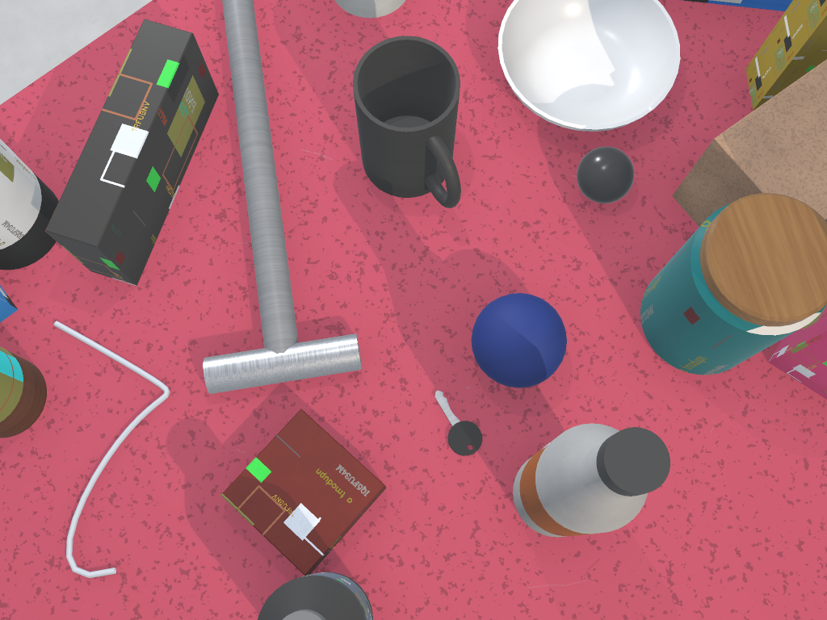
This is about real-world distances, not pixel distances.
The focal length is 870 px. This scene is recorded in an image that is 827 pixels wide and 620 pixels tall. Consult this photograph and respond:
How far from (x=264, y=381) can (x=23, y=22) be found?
135.6 cm

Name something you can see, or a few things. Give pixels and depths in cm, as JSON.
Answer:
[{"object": "mug", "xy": [409, 99], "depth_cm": 66.4}, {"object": "box", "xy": [304, 492], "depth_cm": 58.6}]

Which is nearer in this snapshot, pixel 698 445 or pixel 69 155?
pixel 698 445

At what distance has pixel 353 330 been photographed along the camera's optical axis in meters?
0.645

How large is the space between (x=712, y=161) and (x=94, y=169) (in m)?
0.423

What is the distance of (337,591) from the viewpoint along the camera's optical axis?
1.630ft

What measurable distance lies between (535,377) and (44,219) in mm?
375

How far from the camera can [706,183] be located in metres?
0.622

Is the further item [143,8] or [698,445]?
[143,8]

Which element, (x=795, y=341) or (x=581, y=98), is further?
(x=581, y=98)

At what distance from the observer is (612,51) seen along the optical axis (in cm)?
70.5

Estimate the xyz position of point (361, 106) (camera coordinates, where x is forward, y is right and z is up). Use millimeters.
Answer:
(573, -34, 134)

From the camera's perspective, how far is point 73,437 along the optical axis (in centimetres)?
62.3

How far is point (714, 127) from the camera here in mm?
691

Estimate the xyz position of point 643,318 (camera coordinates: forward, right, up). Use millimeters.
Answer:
(635, 169, -6)

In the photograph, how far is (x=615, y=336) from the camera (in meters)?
0.644

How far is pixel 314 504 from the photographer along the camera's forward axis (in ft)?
1.914

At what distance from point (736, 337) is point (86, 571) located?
1.504 feet
